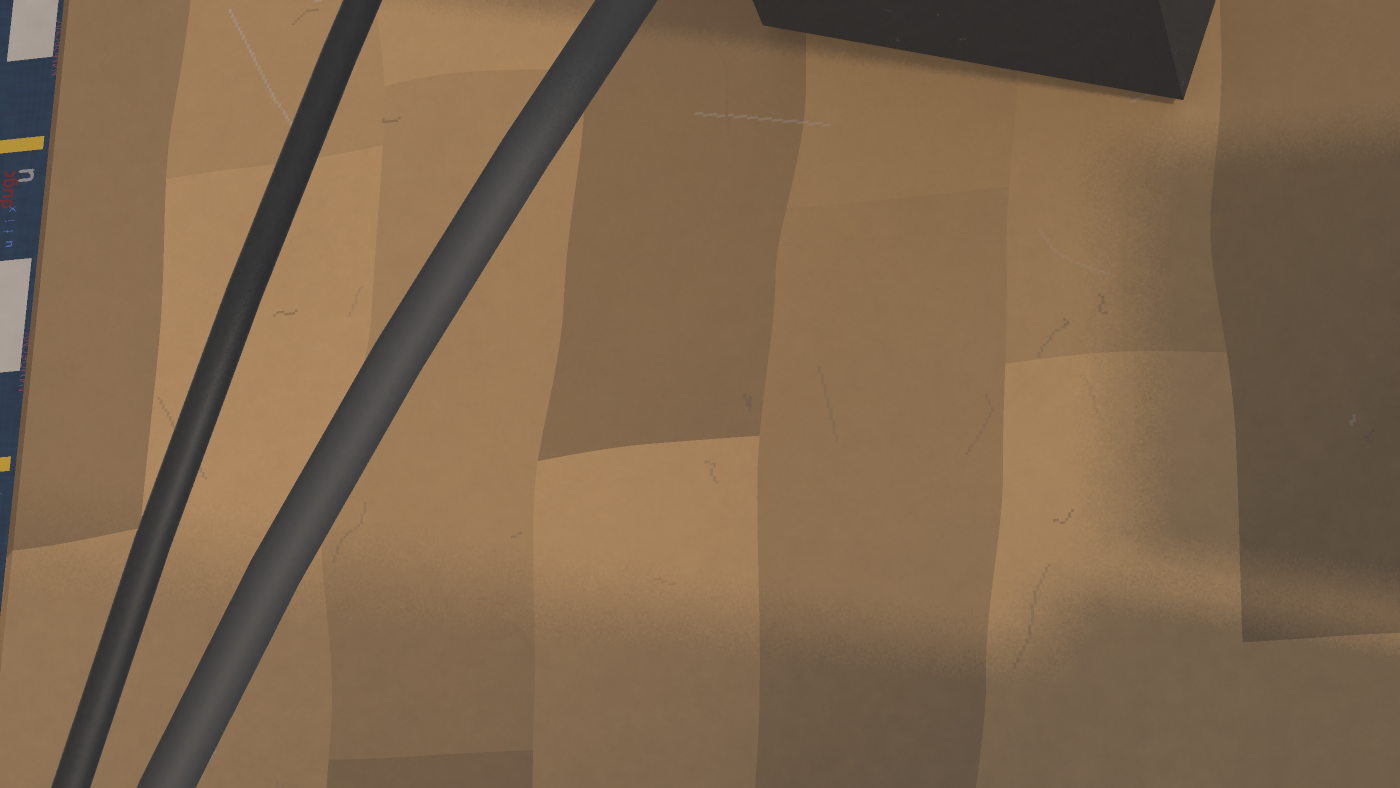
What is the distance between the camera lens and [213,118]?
2.473 ft

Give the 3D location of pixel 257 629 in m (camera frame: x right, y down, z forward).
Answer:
(-0.042, 0.022, 0.384)

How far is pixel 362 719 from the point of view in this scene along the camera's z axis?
0.691 metres

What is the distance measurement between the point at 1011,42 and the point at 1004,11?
1.1cm

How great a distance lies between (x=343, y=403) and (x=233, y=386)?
1.133ft

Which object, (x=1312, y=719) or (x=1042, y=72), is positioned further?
(x=1042, y=72)

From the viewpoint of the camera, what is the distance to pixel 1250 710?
65.5 centimetres

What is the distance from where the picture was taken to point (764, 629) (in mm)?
681

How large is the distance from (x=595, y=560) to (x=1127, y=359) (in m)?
0.097

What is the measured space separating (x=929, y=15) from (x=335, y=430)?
340 mm

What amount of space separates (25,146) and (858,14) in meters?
1.109

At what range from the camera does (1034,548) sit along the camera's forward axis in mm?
677

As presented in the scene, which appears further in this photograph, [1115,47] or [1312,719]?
[1115,47]

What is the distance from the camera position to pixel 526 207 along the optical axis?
729 mm

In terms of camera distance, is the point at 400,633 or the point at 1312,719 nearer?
the point at 1312,719

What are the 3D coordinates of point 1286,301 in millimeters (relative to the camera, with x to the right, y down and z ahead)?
(99, -16, 686)

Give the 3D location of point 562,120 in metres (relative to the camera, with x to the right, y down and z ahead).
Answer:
(-0.013, -0.026, 0.390)

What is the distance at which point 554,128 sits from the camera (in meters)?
0.389

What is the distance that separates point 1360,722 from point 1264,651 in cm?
2.0

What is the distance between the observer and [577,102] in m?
0.390

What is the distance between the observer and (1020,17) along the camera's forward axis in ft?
2.291
